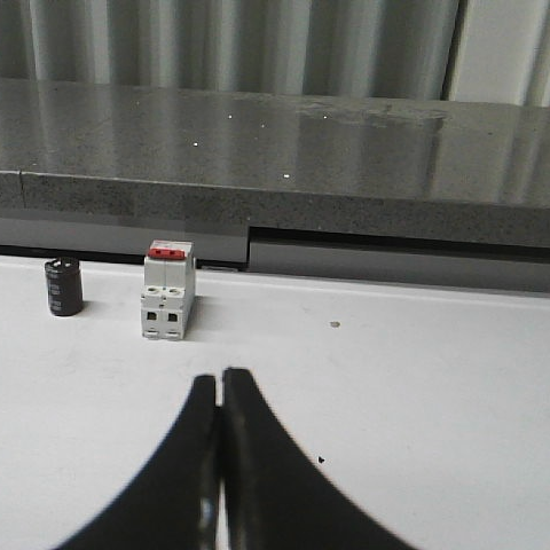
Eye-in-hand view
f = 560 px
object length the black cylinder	52mm
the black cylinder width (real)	29mm
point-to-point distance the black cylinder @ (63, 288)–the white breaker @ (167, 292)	96mm
